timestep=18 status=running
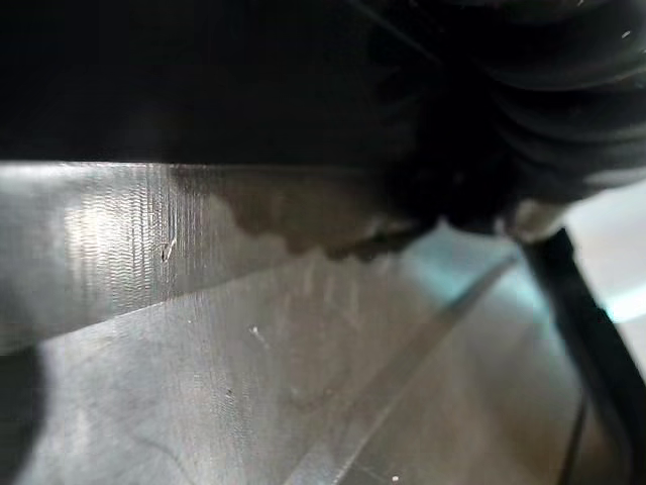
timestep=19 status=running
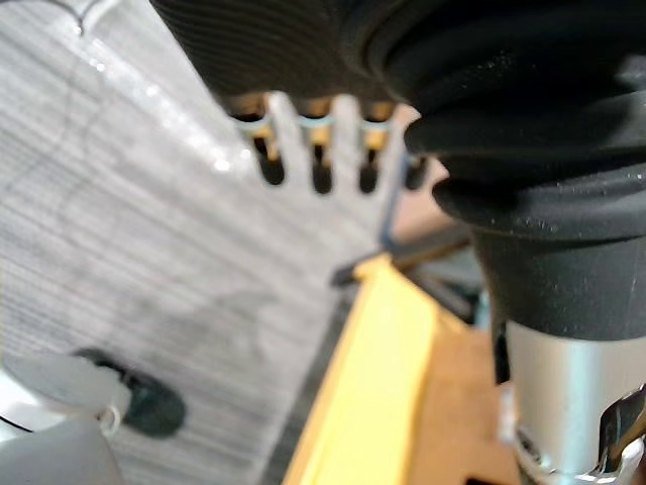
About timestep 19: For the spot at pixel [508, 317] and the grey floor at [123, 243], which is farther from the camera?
the grey floor at [123, 243]

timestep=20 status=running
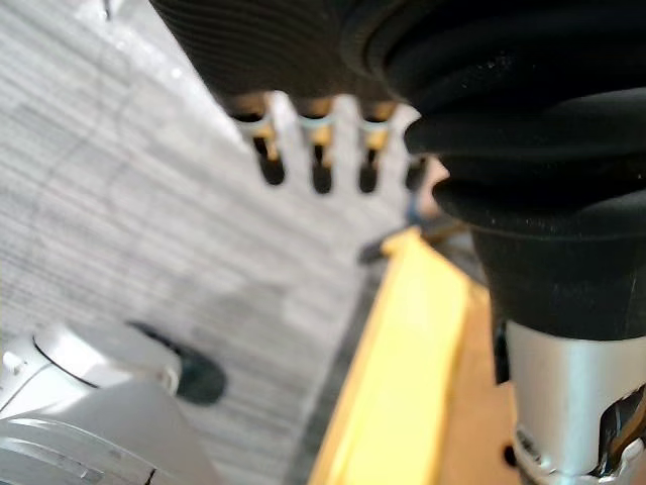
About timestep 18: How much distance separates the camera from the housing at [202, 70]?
5.4 cm

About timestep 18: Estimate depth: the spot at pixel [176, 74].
5.2 cm

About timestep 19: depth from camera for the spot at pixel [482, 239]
7.4 cm

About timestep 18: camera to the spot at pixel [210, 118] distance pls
6.1 cm

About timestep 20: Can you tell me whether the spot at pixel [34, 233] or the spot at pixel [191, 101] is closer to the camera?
the spot at pixel [34, 233]

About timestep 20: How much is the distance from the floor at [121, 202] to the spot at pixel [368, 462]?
55.5 cm

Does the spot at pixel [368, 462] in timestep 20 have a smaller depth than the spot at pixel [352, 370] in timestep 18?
no

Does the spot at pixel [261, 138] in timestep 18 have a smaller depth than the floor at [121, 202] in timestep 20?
yes

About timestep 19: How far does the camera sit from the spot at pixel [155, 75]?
62.7 cm

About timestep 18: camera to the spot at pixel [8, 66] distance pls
3.8 cm

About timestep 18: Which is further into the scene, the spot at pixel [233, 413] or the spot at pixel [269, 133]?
the spot at pixel [233, 413]

